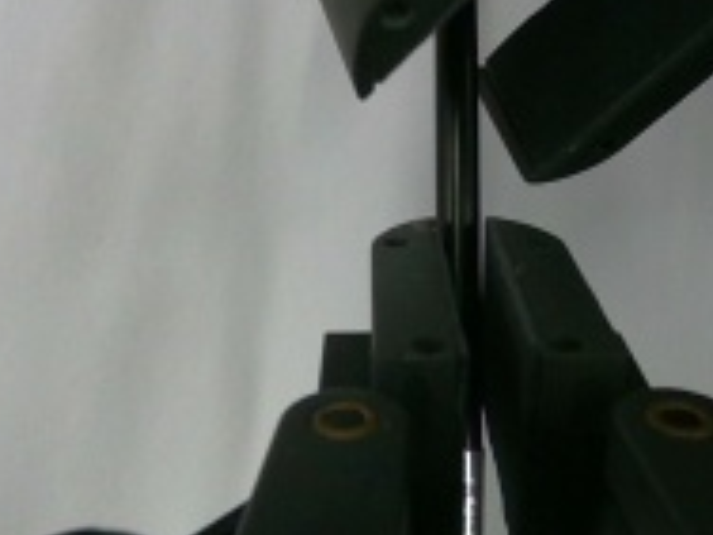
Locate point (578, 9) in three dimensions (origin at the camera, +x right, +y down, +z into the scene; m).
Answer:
(0.031, -0.035, 0.110)

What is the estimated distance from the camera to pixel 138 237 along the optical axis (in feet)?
0.538

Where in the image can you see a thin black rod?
[457, 119]

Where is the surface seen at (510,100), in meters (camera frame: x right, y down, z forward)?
(0.022, -0.023, 0.113)

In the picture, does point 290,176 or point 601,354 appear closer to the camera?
point 601,354

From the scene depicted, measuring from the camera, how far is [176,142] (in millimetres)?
166

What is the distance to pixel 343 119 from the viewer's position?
0.557 feet

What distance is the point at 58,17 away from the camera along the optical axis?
0.166 meters

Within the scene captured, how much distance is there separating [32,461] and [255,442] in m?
0.042

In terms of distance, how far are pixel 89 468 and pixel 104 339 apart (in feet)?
0.080

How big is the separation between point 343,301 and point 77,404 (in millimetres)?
54

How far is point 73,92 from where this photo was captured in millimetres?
165

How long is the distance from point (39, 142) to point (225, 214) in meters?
0.039

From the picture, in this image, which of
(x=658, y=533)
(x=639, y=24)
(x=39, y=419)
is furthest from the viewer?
(x=39, y=419)

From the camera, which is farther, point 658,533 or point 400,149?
point 400,149

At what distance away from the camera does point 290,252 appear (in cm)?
16.7

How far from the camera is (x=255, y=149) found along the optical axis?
16.8 cm

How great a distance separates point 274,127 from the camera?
168 mm
